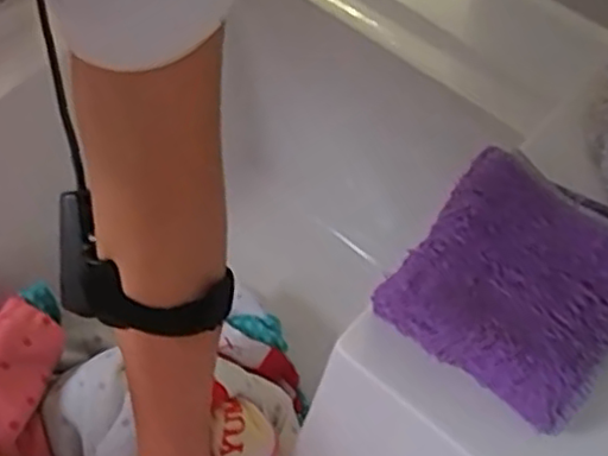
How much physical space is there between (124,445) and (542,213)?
0.278m

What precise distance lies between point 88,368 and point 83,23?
268mm

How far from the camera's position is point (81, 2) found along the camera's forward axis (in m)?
0.283

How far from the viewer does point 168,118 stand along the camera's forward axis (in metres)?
0.310

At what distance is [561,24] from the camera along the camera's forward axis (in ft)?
1.619

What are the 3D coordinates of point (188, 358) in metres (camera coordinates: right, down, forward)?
(-0.058, 0.066, 0.374)

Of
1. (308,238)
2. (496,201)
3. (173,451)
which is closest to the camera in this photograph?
(496,201)

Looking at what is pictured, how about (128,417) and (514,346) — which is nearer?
(514,346)

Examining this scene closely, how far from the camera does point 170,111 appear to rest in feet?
1.010

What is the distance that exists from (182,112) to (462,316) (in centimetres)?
14.2

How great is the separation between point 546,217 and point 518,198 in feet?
0.050

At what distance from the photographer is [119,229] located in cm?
35.2

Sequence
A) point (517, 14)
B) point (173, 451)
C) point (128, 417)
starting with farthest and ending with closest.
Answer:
point (517, 14), point (128, 417), point (173, 451)

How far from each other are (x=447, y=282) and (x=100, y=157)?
6.35 inches

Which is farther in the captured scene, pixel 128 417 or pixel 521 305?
pixel 128 417

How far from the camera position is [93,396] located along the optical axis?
18.76 inches

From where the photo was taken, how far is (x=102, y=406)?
471 millimetres

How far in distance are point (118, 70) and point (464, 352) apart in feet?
0.579

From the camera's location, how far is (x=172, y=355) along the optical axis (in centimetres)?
37.1

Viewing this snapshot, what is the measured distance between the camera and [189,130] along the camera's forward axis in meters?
0.321

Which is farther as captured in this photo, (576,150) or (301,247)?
(301,247)

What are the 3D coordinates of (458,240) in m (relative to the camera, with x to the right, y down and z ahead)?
(0.067, 0.006, 0.325)

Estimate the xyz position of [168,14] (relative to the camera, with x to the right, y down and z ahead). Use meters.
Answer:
(-0.049, -0.075, 0.280)
